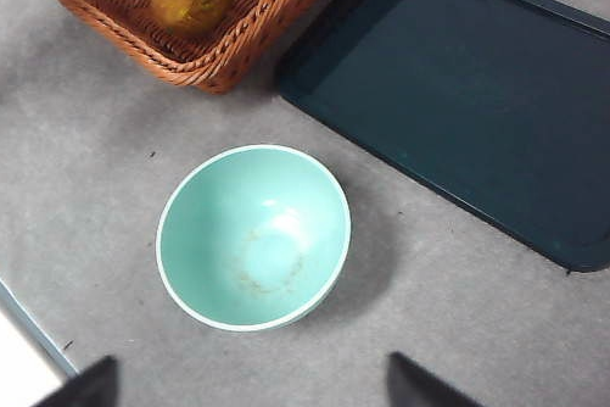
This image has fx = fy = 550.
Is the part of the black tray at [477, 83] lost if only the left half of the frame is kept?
yes
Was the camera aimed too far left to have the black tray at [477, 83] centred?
yes
